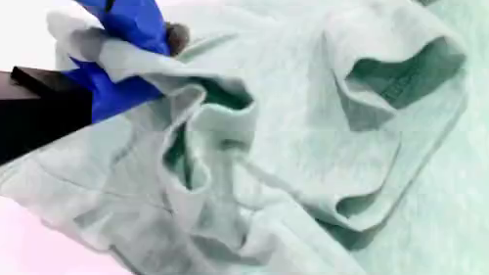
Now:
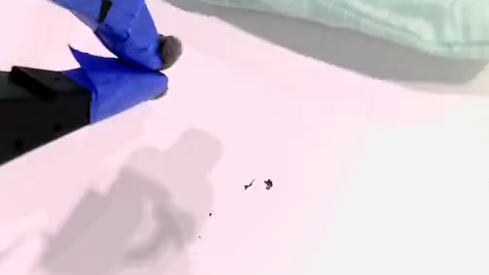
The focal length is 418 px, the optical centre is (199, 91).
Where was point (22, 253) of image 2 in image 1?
out of view
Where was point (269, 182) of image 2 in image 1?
out of view
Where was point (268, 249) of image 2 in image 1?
out of view
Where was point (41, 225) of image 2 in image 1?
out of view
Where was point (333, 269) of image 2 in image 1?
out of view
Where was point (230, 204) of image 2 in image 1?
out of view
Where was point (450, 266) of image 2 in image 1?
out of view
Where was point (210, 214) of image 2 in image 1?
out of view
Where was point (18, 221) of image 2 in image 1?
out of view
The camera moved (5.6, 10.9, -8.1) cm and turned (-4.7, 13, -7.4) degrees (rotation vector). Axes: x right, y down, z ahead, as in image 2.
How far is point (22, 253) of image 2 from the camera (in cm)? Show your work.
In image 1: out of view, so can't triangulate
Depth by eye ~ 16.6 cm
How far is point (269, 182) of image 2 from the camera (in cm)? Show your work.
In image 1: out of view, so can't triangulate
Depth by eye ~ 13.8 cm
